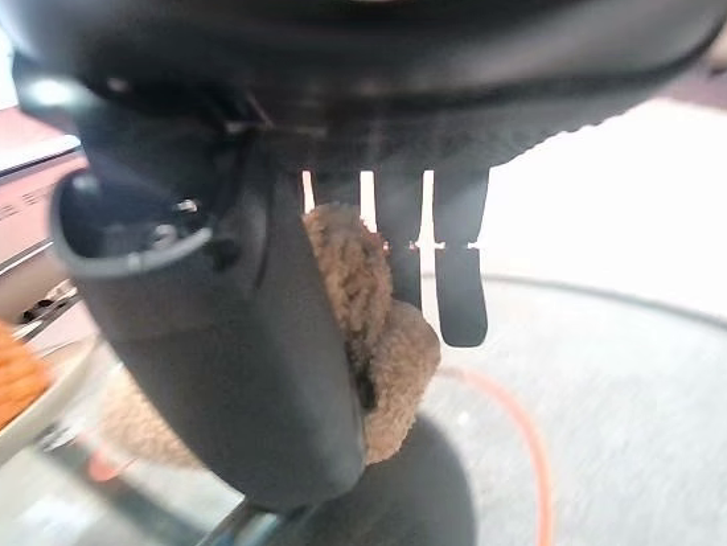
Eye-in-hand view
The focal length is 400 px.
From the lens, the spot at 147,50 is about 4.5 centimetres away.
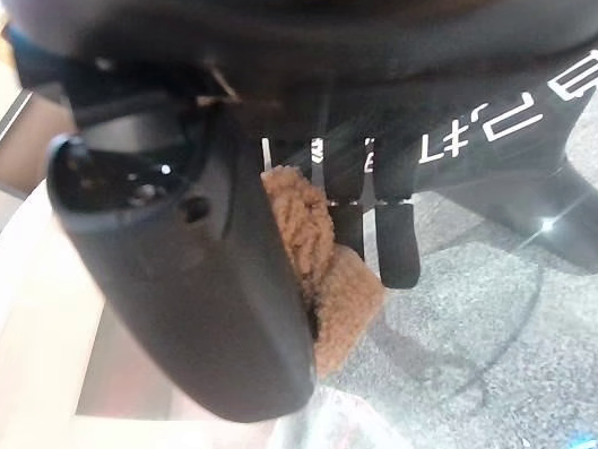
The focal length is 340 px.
From the lens, the spot at 525,166 is about 22.0 centimetres away.
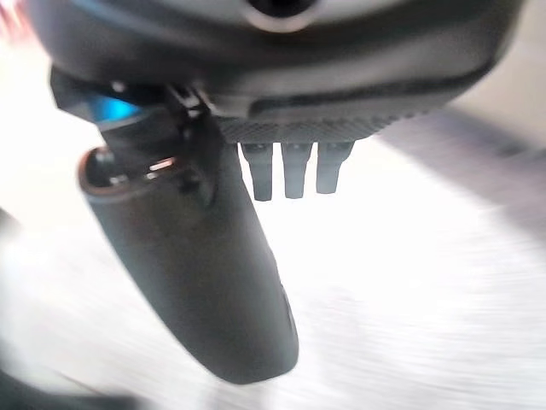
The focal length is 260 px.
From the lens, the spot at 438,202 is about 47.6 centimetres away.
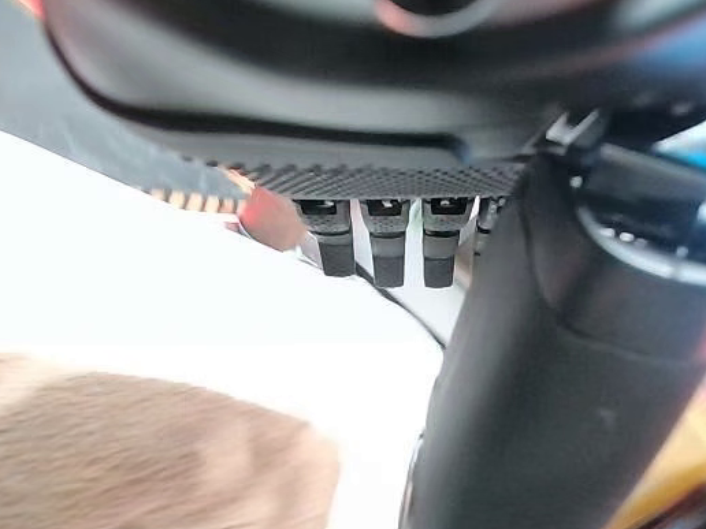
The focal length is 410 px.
From the lens, the spot at 468,339 is about 6.5 centimetres away.
